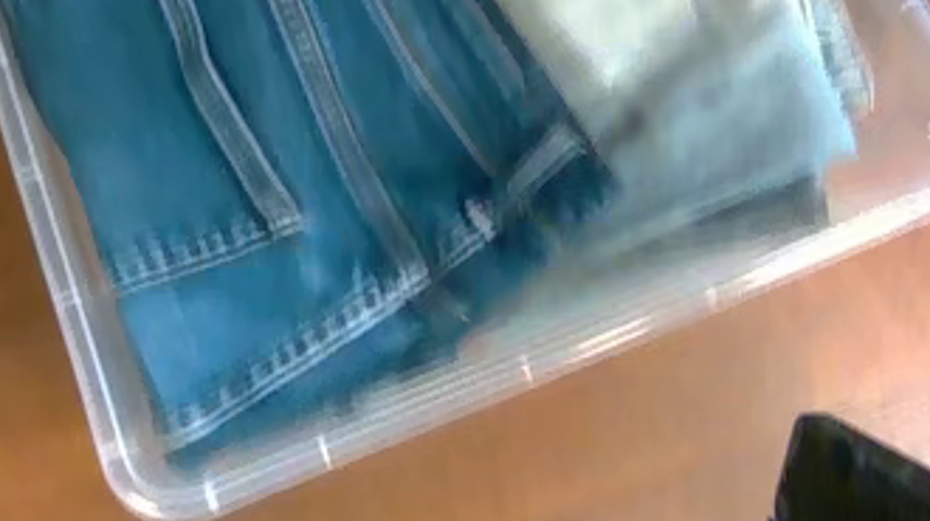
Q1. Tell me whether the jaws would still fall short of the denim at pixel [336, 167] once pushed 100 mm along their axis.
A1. Yes

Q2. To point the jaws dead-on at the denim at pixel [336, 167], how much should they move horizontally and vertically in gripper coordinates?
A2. Left 3 mm, then down 96 mm

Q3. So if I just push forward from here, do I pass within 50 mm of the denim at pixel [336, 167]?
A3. No

